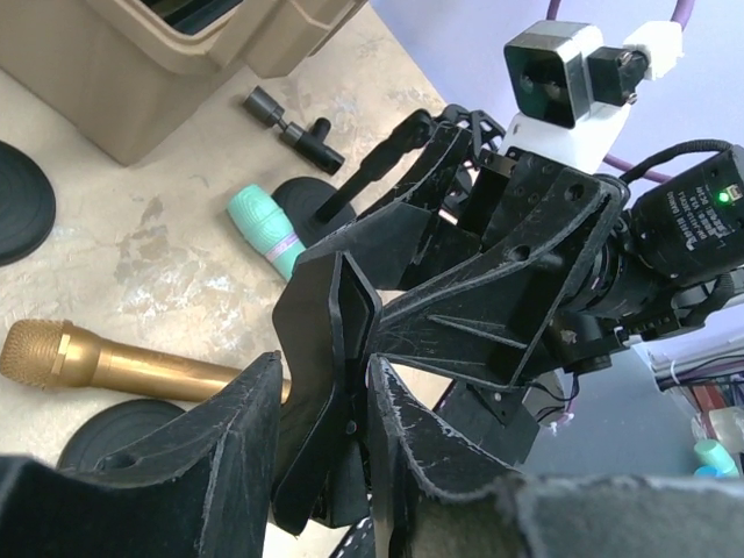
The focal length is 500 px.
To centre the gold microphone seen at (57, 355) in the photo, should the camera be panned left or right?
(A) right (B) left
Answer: B
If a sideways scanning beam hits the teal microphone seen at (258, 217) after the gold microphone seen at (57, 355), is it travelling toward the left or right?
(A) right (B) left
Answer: A
